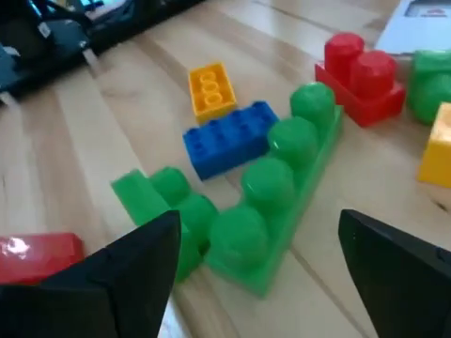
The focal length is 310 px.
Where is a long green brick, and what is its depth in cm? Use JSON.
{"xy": [277, 201], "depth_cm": 15.1}
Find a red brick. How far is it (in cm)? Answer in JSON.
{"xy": [362, 71], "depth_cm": 19.0}
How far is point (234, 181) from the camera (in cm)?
20.2
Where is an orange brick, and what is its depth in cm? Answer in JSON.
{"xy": [211, 90], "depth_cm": 23.6}
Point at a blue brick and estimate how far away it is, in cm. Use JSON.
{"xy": [227, 140], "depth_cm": 19.5}
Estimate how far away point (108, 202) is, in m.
0.218
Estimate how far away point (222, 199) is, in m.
0.194
